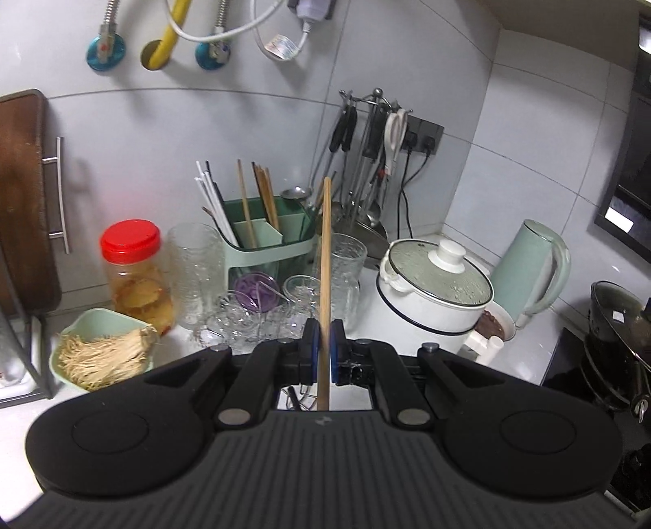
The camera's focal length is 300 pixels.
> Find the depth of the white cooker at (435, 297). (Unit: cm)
approx. 35.5 cm
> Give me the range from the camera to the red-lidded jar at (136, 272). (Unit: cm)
approx. 35.3 cm
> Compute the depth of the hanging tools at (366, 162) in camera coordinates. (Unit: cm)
approx. 52.4 cm
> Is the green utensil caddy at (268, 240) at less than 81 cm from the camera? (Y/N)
Y
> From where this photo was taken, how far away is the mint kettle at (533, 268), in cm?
approx. 57.2 cm
